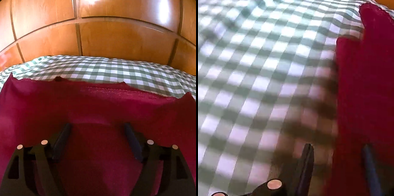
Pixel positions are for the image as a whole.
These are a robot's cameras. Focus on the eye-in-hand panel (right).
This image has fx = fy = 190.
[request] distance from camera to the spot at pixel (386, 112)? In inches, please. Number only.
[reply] 5.9
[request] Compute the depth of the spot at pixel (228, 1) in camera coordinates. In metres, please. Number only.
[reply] 0.270
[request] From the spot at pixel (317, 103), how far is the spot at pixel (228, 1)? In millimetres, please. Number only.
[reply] 234
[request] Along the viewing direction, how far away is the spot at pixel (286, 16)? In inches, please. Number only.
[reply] 9.9
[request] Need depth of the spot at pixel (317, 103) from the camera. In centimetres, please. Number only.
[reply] 17.5
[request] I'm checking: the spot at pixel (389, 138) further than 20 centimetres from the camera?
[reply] no
